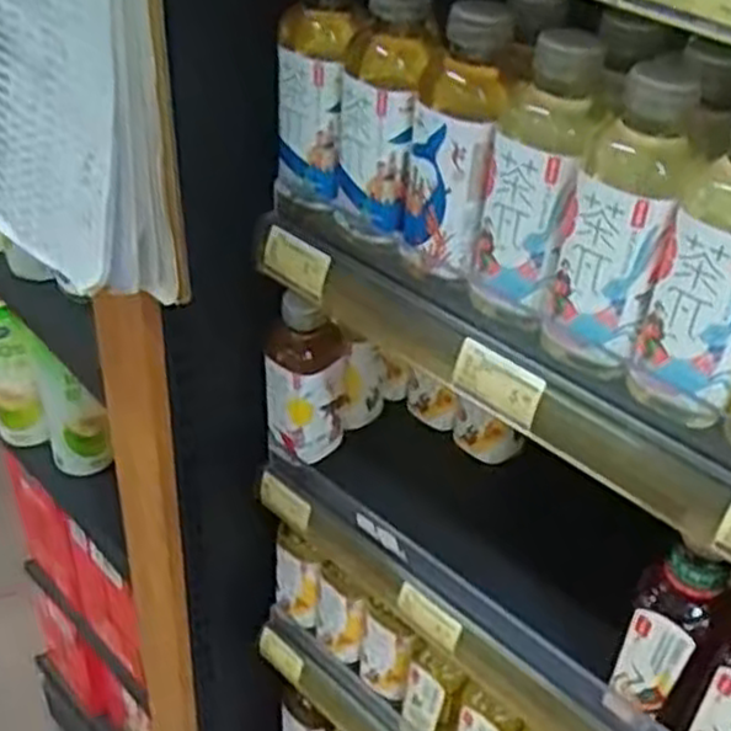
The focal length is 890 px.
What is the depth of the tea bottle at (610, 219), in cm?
54.0
